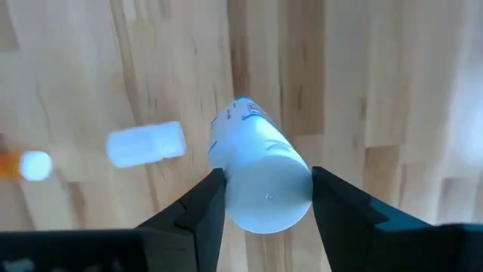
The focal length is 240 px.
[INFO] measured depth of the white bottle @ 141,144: 22.5 cm
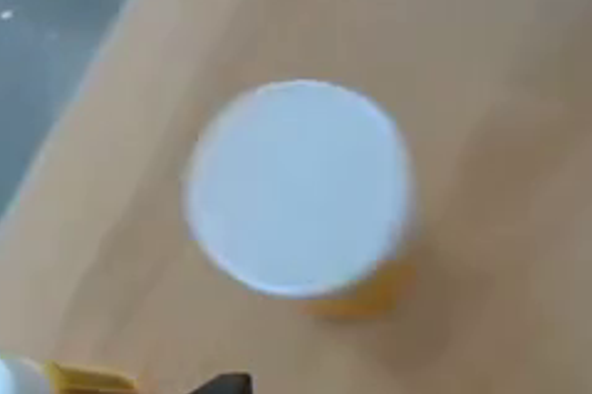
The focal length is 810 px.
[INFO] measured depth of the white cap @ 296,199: 16.0 cm
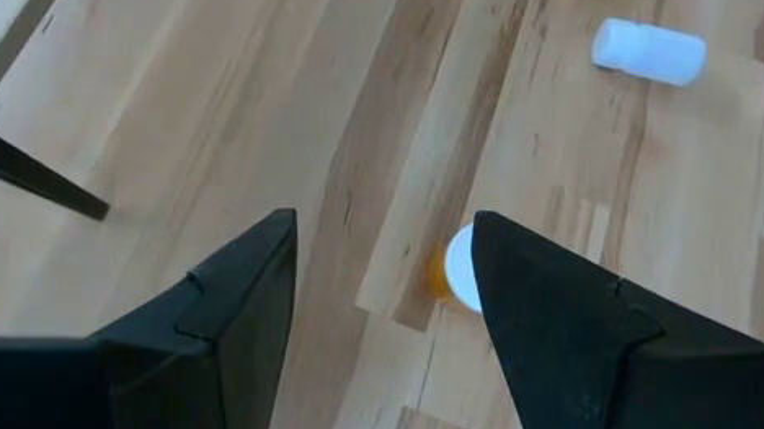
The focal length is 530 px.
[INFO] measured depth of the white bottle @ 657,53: 34.1 cm
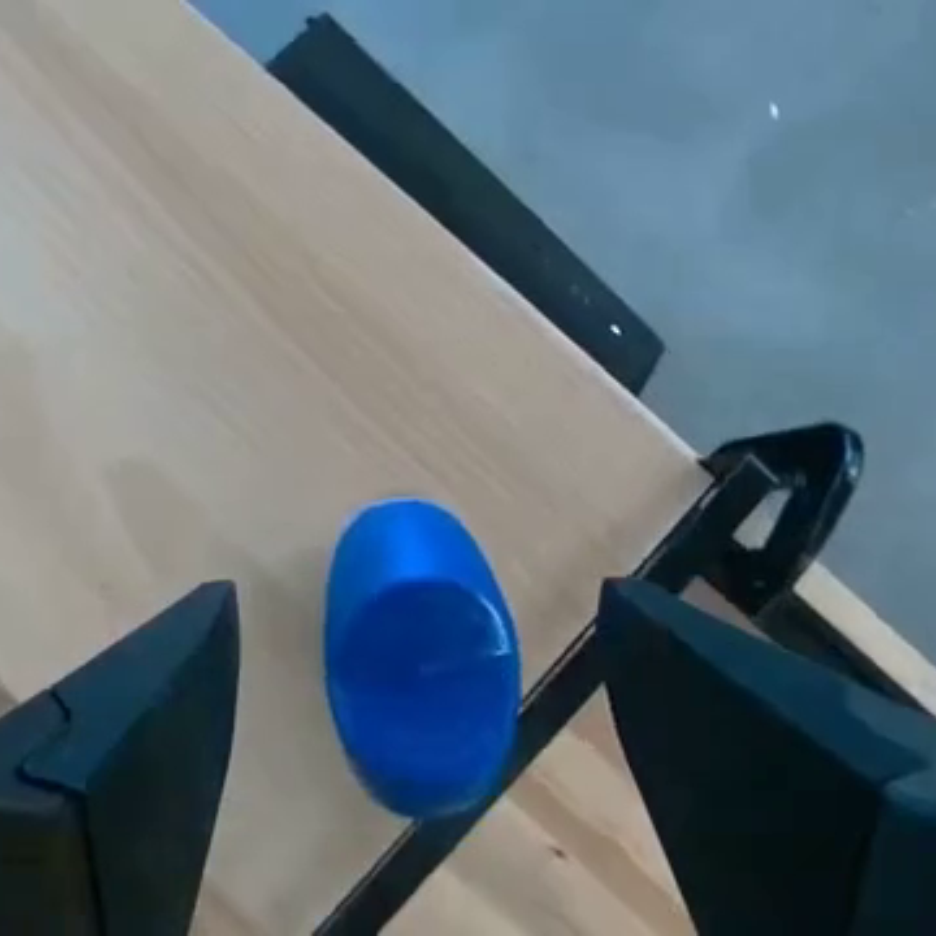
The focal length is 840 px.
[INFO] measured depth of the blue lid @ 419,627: 16.8 cm
